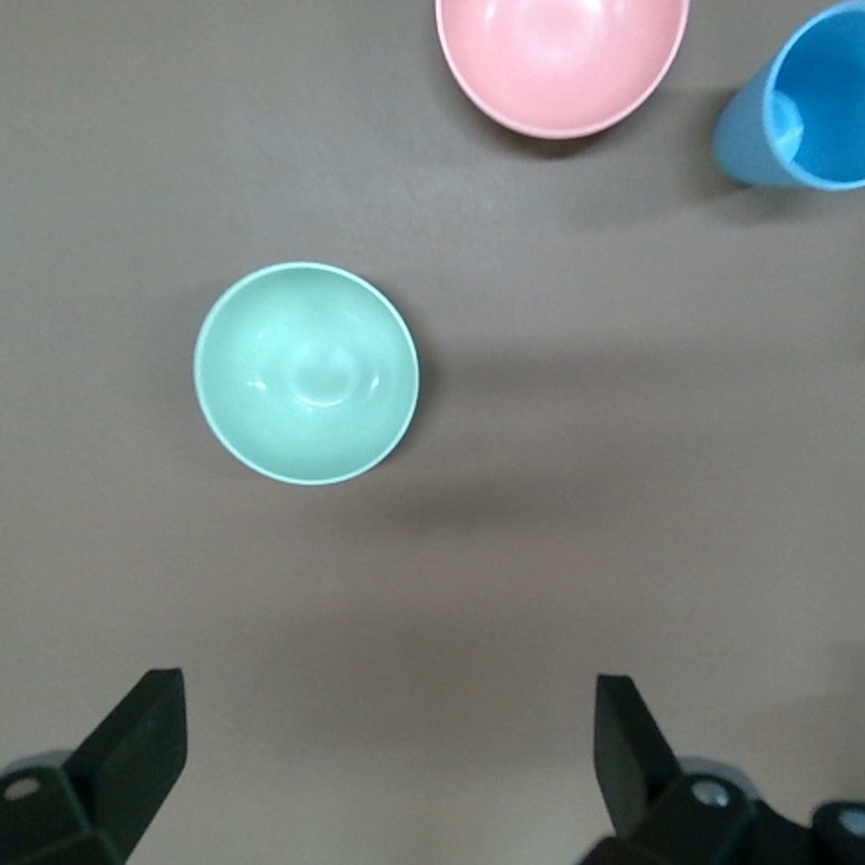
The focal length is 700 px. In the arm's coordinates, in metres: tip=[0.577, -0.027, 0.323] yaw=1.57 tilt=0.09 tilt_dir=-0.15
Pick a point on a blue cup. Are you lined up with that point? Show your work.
Blue cup: at (844, 103)
Where the gripper would land: (428, 425)
Gap right in the picture ~ 0.240 m
Gap up in the picture ~ 0.192 m
Picture right, in the arm's axes = (cos(yaw), sin(yaw)) = (cos(1.57), sin(1.57)) = (0.001, 1.000)
Picture up, in the arm's axes = (-sin(yaw), cos(yaw)) = (-1.000, 0.001)
Move = gap right * picture right + gap up * picture up = 0.240 * (0.001, 1.000) + 0.192 * (-1.000, 0.001) = (-0.192, 0.240) m
Target = tip + move = (0.577, -0.027) + (-0.192, 0.240) = (0.385, 0.213) m
Length of the move = sqrt((-0.192)**2 + 0.240**2) = 0.307 m
Lined up (within 0.02 m)? 0.307 >= 0.02, so no
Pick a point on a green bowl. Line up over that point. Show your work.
Green bowl: at (303, 355)
Where the gripper would land: (428, 425)
Gap right in the picture ~ -0.081 m
Gap up in the picture ~ 0.051 m
Picture right, in the arm's axes = (cos(yaw), sin(yaw)) = (cos(1.57), sin(1.57)) = (0.001, 1.000)
Picture up, in the arm's axes = (-sin(yaw), cos(yaw)) = (-1.000, 0.001)
Move = gap right * picture right + gap up * picture up = -0.081 * (0.001, 1.000) + 0.051 * (-1.000, 0.001) = (-0.051, -0.081) m
Target = tip + move = (0.577, -0.027) + (-0.051, -0.081) = (0.526, -0.108) m
Length of the move = sqrt((-0.051)**2 + (-0.081)**2) = 0.096 m
Lined up before the move (within 0.02 m)? 0.096 >= 0.02, so no
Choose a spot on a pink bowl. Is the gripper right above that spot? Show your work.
Pink bowl: at (555, 67)
Where the gripper would land: (428, 425)
Gap right in the picture ~ 0.081 m
Gap up in the picture ~ 0.222 m
Picture right, in the arm's axes = (cos(yaw), sin(yaw)) = (cos(1.57), sin(1.57)) = (0.001, 1.000)
Picture up, in the arm's axes = (-sin(yaw), cos(yaw)) = (-1.000, 0.001)
Move = gap right * picture right + gap up * picture up = 0.081 * (0.001, 1.000) + 0.222 * (-1.000, 0.001) = (-0.222, 0.081) m
Target = tip + move = (0.577, -0.027) + (-0.222, 0.081) = (0.355, 0.054) m
Length of the move = sqrt((-0.222)**2 + 0.081**2) = 0.236 m
Lined up (within 0.02 m)? 0.236 >= 0.02, so no
